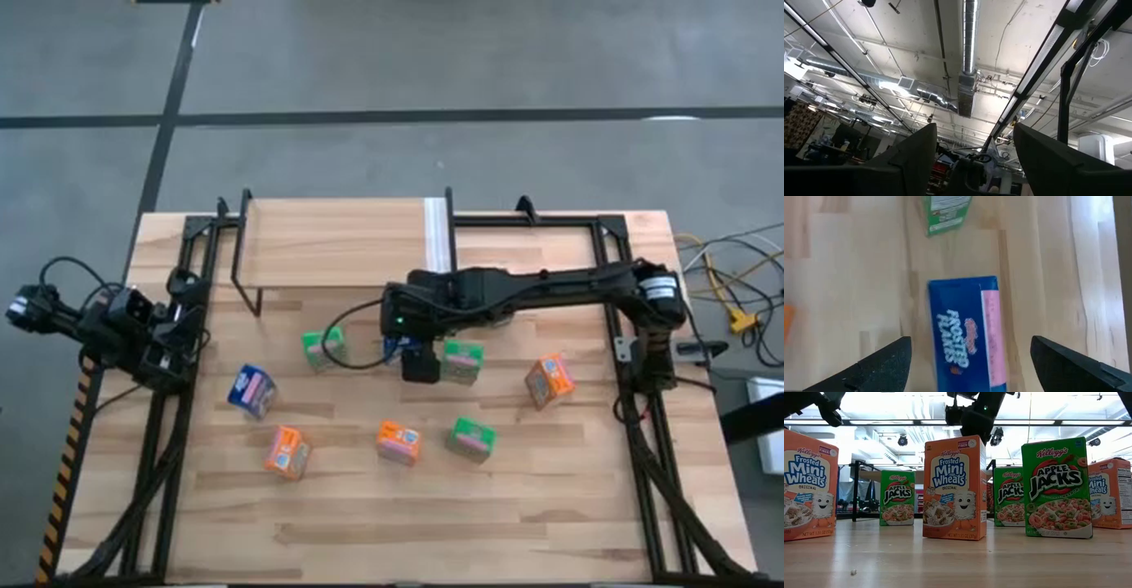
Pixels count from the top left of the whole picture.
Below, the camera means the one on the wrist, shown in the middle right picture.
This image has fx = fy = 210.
[INFO] remaining stroke from fingertips to the blue cereal box at [968, 339]: 0.007 m.
[INFO] the blue cereal box at [968, 339] side-to-side offset from the jaws: Left 0.004 m.
